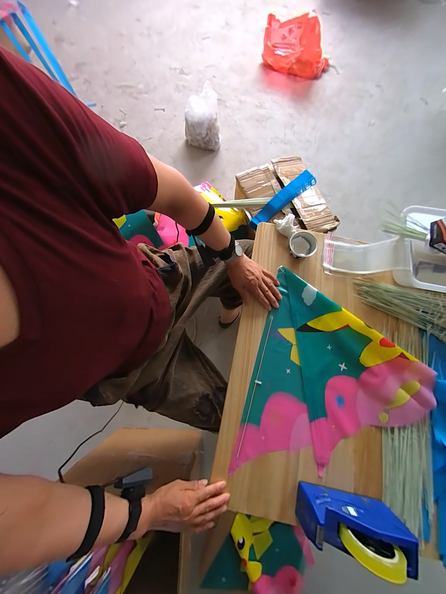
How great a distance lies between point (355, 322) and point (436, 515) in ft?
1.568

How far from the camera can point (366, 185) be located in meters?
1.350

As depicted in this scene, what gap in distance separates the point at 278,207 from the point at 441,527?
3.494 ft

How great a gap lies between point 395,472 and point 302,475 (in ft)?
0.757

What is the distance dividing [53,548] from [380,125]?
234.4 cm

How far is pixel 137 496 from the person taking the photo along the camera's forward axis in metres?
0.403

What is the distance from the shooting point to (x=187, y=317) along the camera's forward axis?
55.2cm

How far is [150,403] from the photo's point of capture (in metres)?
0.513

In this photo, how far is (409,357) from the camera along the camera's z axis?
0.526 metres

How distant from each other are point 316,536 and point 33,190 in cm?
68.8

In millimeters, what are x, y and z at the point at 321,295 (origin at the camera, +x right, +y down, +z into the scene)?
(291, -5, 579)

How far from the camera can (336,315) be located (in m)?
0.562

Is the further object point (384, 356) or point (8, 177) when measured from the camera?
point (384, 356)

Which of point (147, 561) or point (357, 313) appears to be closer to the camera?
point (357, 313)

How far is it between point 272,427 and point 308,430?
92 millimetres

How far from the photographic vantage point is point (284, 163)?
3.114ft

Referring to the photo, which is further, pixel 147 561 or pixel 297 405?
pixel 147 561

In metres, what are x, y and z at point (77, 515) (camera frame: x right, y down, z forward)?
(-0.227, 0.341, 0.306)

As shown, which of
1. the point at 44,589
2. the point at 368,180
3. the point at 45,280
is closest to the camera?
the point at 45,280

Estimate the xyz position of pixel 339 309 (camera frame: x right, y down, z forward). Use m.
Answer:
(0.335, 0.037, 0.565)

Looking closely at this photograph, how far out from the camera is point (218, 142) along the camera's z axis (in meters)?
1.362

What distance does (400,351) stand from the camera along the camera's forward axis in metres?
0.530

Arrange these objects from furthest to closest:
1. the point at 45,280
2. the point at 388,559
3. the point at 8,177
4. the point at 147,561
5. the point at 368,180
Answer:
the point at 368,180 > the point at 147,561 > the point at 388,559 > the point at 45,280 > the point at 8,177
